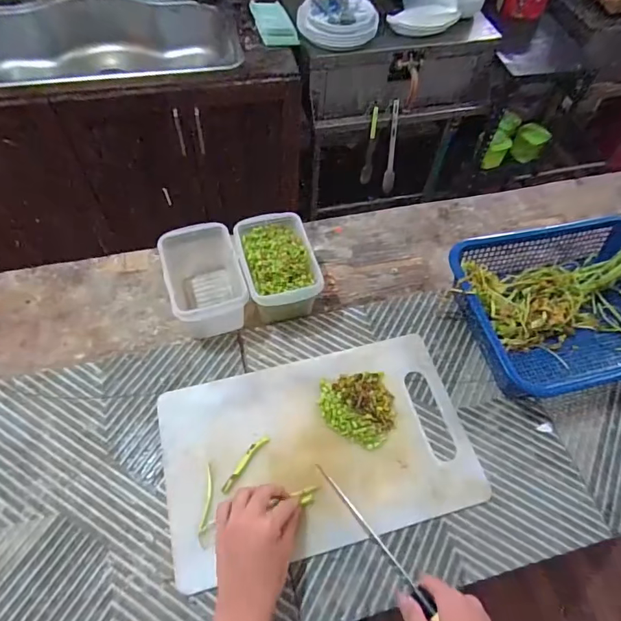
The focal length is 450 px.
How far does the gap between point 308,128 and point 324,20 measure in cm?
28.3

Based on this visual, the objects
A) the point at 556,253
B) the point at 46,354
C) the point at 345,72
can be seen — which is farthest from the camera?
the point at 345,72

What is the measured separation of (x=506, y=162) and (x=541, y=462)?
128.6 centimetres

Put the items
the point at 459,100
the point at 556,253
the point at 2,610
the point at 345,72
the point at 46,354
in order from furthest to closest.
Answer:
the point at 459,100
the point at 345,72
the point at 556,253
the point at 46,354
the point at 2,610

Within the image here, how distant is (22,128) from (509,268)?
1.319 m

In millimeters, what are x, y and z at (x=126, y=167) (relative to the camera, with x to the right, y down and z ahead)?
(-558, -434, 1370)

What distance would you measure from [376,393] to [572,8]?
157.6 cm

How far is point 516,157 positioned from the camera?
1559 mm

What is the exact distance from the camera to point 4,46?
135.8 centimetres

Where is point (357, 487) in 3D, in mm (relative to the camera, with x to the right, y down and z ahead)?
(60, 225, 573)

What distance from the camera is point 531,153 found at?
155.8 cm

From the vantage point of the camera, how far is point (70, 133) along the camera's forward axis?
1289 millimetres

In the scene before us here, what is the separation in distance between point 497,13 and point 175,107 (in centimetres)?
101.9

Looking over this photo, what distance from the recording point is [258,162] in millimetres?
1401

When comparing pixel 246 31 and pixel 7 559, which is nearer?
pixel 7 559

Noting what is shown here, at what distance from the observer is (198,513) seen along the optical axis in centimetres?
55.4

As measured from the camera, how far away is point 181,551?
53.3cm

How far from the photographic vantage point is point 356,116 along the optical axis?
4.549 ft

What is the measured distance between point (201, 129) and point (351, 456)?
3.530 feet

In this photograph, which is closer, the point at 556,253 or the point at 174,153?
the point at 556,253

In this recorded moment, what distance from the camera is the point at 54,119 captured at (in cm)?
125.5

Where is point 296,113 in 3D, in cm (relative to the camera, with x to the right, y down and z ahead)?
(-4.2, -59.1, 135.1)

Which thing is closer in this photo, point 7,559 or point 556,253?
point 7,559
